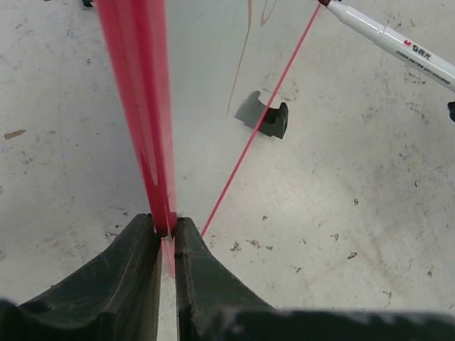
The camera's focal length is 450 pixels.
1. what sideways move puts the gripper in line with the white marker at [387, 39], in cm? Leave out the unit. Use signs: + is right.
10.3
